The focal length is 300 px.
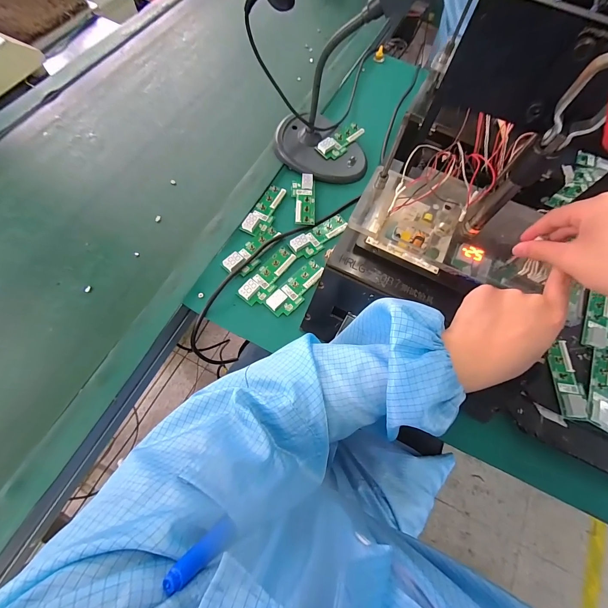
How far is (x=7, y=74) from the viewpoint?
65.2 cm

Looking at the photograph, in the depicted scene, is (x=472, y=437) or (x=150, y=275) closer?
(x=472, y=437)

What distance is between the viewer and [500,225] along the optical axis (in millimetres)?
340

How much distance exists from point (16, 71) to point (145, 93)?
35.6 centimetres

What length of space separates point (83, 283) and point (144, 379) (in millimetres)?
156

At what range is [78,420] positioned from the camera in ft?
1.125

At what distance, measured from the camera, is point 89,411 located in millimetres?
346

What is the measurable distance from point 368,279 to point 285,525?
0.244 m

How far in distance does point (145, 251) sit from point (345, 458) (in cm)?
45.6

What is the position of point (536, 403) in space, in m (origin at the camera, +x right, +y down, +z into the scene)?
(0.287, 0.123, 0.371)

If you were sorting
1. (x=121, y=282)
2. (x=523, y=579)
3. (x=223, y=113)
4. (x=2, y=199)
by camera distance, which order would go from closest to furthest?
(x=121, y=282) → (x=2, y=199) → (x=223, y=113) → (x=523, y=579)

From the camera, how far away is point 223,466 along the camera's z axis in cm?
21.4

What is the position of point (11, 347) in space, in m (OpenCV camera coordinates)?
(-0.380, 0.057, 0.391)

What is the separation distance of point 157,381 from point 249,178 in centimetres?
49.0

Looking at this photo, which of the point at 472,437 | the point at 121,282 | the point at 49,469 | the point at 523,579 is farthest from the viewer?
the point at 523,579

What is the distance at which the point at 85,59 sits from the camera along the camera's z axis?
61.1cm

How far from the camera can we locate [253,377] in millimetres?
288

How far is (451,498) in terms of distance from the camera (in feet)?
3.347

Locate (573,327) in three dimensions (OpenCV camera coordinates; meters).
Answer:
(0.371, 0.033, 0.415)

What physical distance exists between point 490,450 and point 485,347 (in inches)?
8.05

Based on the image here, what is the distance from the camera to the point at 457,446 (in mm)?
381

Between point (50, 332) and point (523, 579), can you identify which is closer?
point (50, 332)

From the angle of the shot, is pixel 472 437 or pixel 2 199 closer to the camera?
pixel 472 437
